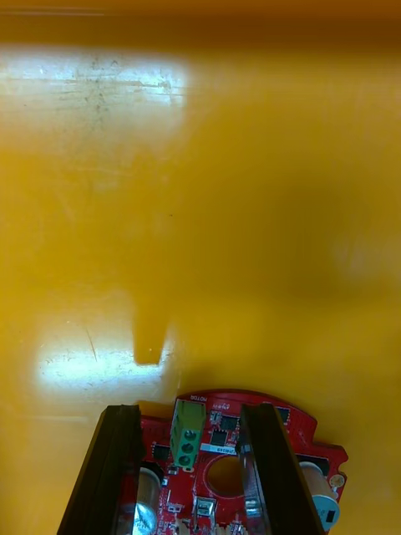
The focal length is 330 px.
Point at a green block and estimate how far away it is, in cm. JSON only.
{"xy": [189, 426], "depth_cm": 11.2}
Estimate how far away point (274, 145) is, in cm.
8.9
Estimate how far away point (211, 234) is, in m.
0.10
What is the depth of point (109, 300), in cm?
10.8
